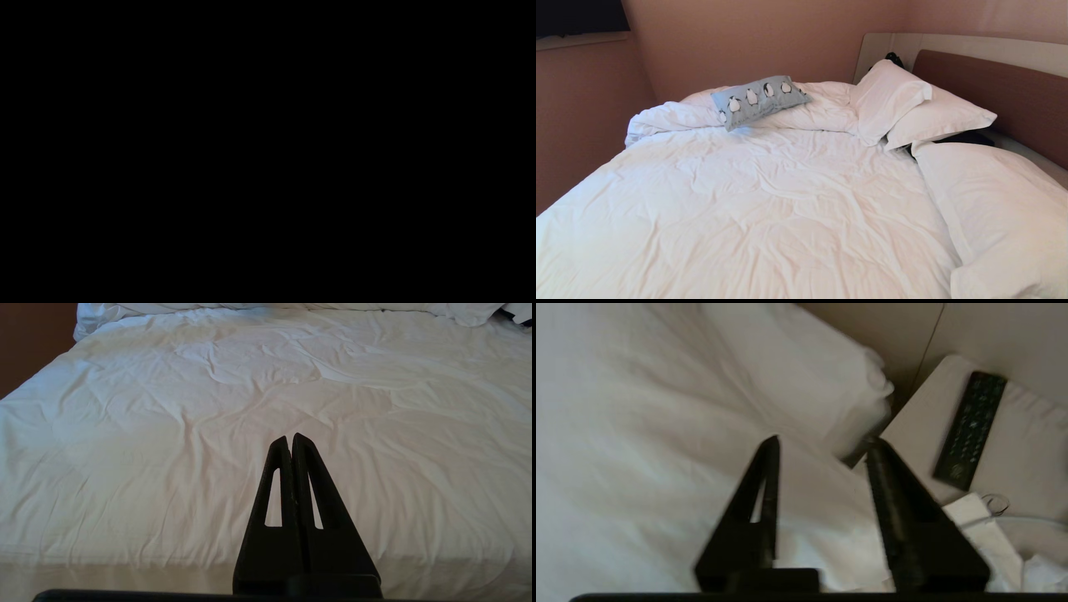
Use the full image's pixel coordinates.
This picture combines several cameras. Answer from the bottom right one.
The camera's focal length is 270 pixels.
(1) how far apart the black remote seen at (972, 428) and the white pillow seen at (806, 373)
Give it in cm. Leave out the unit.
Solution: 26.0
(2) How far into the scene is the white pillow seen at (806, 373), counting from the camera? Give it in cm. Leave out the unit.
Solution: 38.1
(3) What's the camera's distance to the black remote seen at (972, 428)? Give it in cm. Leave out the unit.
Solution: 39.7
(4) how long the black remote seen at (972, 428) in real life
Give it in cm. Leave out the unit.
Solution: 18.4
